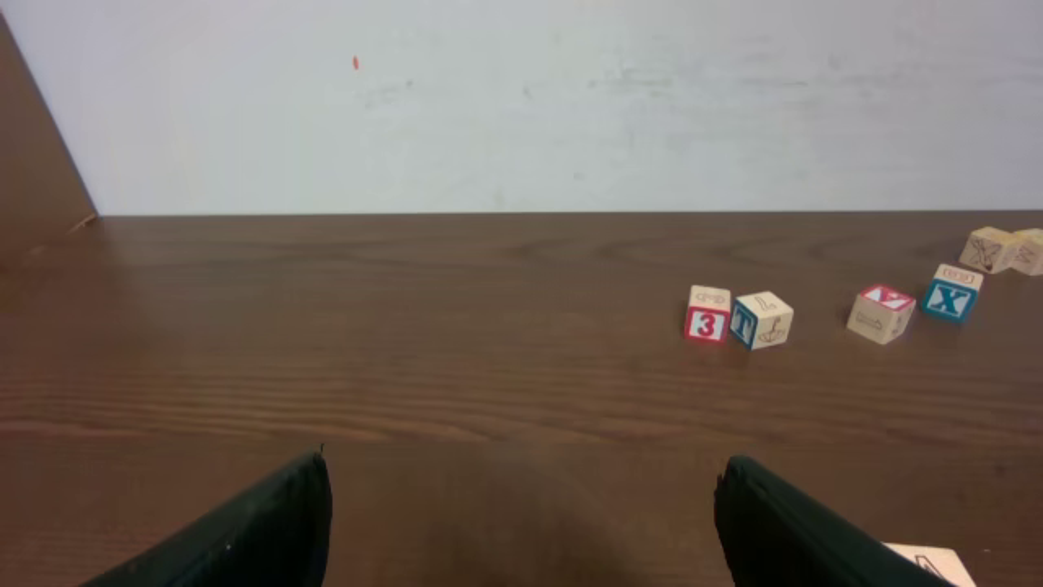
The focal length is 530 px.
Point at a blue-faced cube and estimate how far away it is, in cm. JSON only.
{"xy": [950, 299], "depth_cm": 40.6}
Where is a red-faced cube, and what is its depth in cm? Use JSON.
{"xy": [708, 318], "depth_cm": 39.1}
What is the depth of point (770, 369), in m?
0.371
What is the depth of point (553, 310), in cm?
44.2
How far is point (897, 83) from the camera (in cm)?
52.1
